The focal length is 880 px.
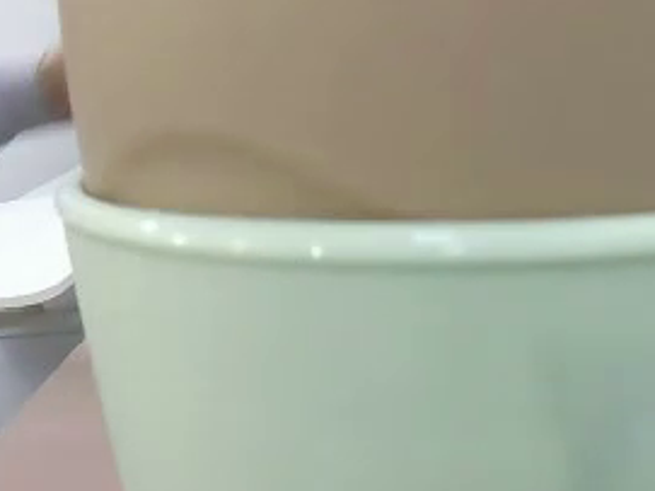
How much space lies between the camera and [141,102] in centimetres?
6.3

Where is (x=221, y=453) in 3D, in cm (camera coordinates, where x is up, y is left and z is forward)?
(-1.6, 0.8, 6.6)

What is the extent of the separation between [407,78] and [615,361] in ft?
0.078

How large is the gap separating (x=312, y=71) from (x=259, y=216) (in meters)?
0.011

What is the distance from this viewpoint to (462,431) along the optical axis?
0.195 ft

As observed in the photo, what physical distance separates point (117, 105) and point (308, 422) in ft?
0.090

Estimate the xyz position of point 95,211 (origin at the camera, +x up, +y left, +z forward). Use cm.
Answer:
(0.3, 1.8, 6.7)

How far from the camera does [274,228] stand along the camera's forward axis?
0.059 m

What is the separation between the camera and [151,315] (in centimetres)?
6.5

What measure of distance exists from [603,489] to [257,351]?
0.027 metres

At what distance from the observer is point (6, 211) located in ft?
5.317

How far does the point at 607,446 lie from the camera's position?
0.196 feet

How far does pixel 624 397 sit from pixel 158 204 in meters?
0.037

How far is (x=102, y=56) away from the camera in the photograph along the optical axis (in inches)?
2.52

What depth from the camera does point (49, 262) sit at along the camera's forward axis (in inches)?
47.15

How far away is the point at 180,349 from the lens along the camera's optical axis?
0.211 feet

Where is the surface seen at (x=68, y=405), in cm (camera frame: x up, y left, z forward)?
(-13.0, 21.8, 70.6)
